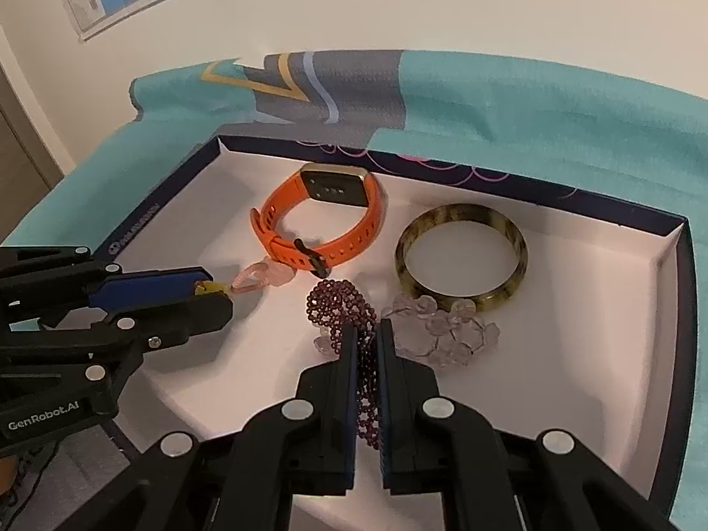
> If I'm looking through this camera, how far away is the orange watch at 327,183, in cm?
21.4 centimeters
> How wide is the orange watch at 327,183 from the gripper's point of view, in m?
0.067 meters
